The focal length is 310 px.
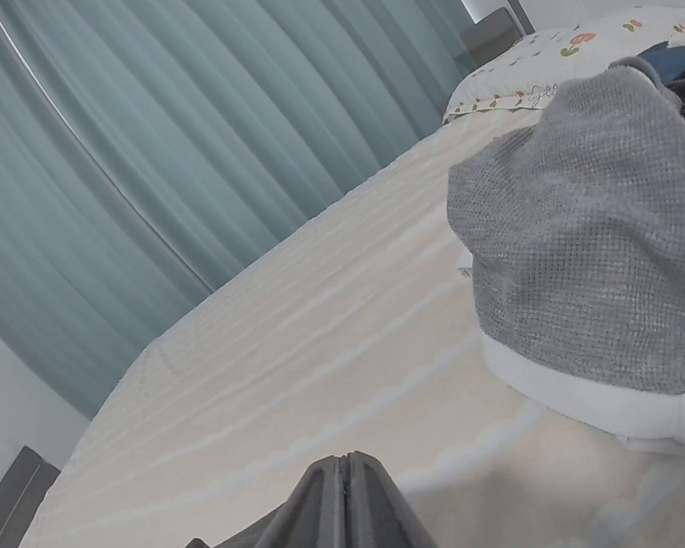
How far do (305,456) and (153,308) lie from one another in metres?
1.531

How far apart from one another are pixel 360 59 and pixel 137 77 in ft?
3.024

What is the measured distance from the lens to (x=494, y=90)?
0.662 m

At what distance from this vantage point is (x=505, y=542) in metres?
0.104

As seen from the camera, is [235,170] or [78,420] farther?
[78,420]

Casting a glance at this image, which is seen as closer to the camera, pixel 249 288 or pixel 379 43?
pixel 249 288

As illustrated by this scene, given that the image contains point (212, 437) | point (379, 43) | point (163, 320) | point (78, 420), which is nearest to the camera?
point (212, 437)

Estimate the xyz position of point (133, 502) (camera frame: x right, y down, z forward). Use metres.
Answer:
(-0.284, 0.304, 0.303)

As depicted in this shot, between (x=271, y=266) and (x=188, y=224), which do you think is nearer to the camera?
(x=271, y=266)

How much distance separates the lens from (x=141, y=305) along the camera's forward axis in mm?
1425

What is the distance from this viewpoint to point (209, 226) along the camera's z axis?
4.281 ft

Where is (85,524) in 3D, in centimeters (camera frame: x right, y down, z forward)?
(-43.1, 40.9, 32.0)

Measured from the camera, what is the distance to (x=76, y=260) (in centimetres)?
130.5

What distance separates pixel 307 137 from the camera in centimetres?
120.4

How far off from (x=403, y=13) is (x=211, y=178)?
3.456 feet

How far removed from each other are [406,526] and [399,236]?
0.411 meters

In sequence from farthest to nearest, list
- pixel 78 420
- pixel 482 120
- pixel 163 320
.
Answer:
pixel 78 420 → pixel 163 320 → pixel 482 120

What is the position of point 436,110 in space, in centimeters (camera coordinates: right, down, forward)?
(39.9, -70.0, 122.3)

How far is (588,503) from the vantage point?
95 millimetres

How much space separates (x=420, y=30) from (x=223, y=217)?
115.3cm

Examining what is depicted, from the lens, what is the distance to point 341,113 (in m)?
1.181

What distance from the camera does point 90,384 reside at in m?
1.630

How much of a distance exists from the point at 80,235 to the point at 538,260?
1805 mm
